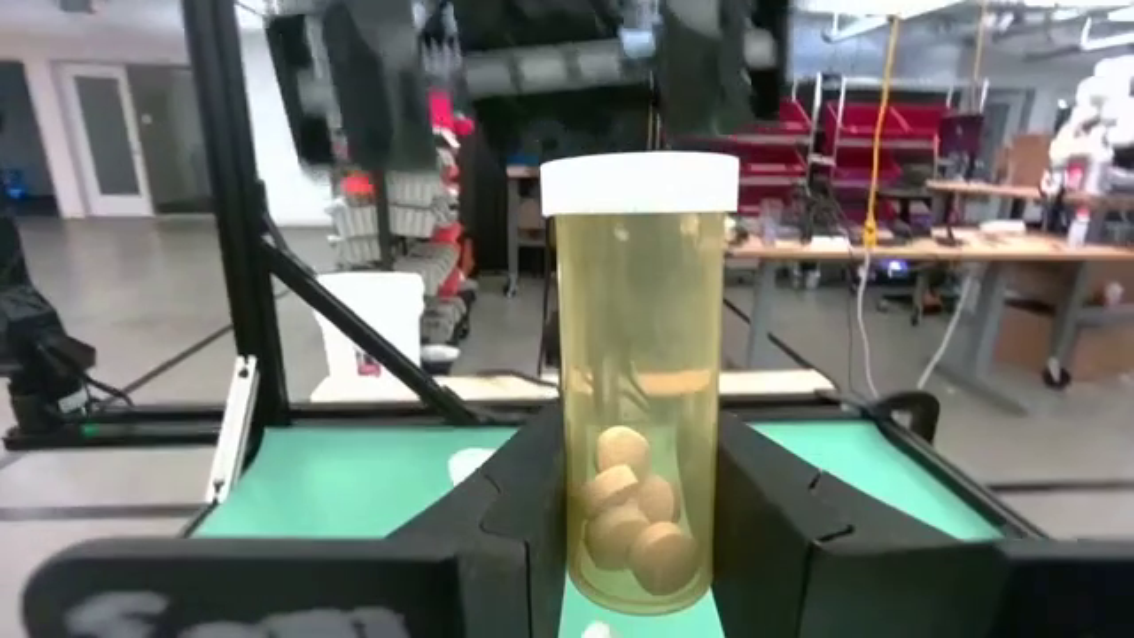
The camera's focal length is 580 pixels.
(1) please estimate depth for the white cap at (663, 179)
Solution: approx. 6.8 cm
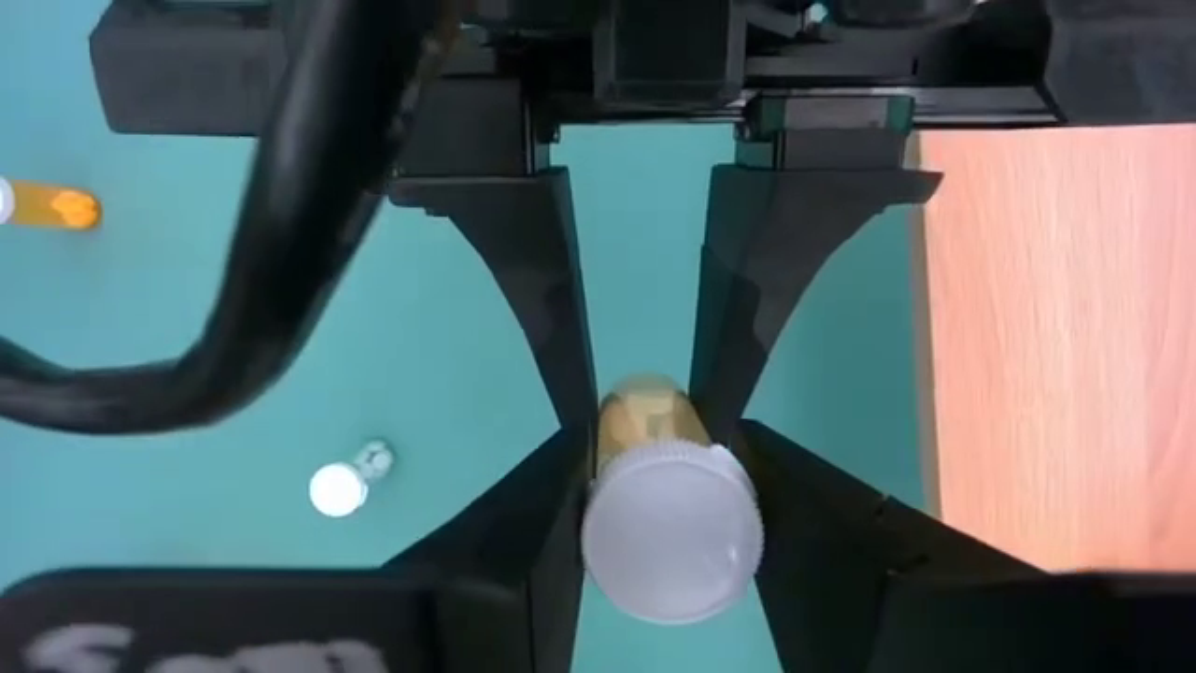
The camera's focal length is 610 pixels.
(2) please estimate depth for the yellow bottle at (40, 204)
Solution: approx. 31.7 cm
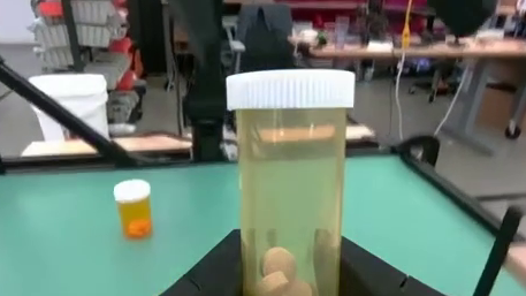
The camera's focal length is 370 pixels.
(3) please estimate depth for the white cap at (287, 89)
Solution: approx. 6.8 cm
